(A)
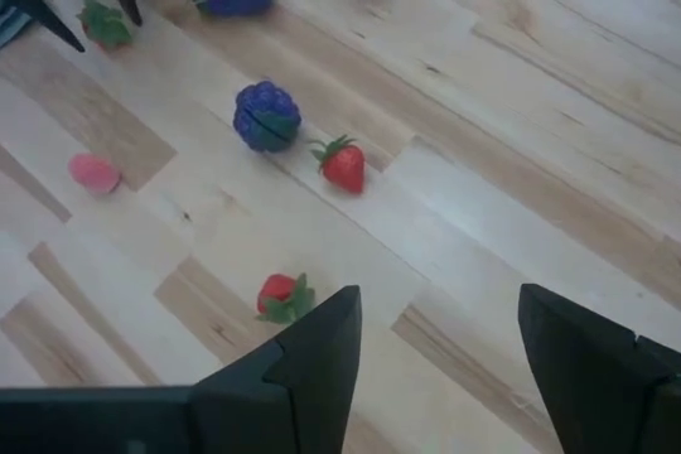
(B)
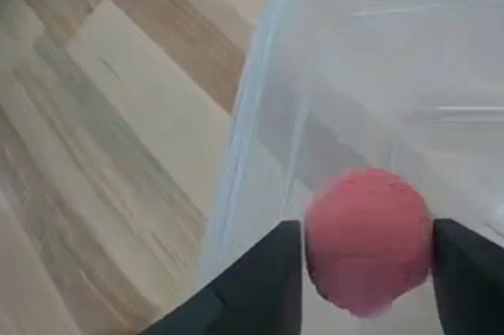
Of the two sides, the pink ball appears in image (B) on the right.
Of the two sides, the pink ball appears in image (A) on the left.
